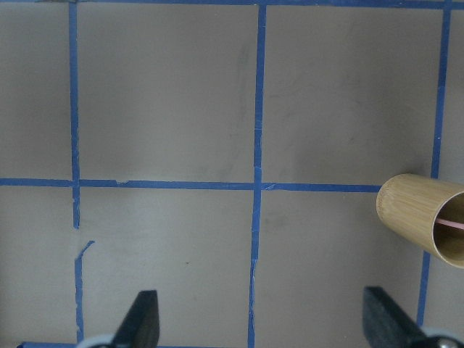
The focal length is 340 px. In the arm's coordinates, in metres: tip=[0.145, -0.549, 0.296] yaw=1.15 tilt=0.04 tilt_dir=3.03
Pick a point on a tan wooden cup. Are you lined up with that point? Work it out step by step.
Tan wooden cup: pixel (411, 201)
Going straight down, the gripper lands at: (246, 205)
Error right in the image ~ 0.182 m
Error up in the image ~ 0.014 m
Image right, in the arm's axes = (cos(yaw), sin(yaw)) = (cos(1.15), sin(1.15)) = (0.408, 0.913)
Image up, in the arm's axes = (-sin(yaw), cos(yaw)) = (-0.913, 0.408)
Move = error right * image right + error up * image up = 0.182 * (0.408, 0.913) + 0.014 * (-0.913, 0.408) = (0.061, 0.172) m
Target = tip + move = (0.145, -0.549) + (0.061, 0.172) = (0.206, -0.377) m
Length of the move = sqrt(0.061**2 + 0.172**2) = 0.182 m
Lined up (within 0.02 m)? 0.182 >= 0.02, so no
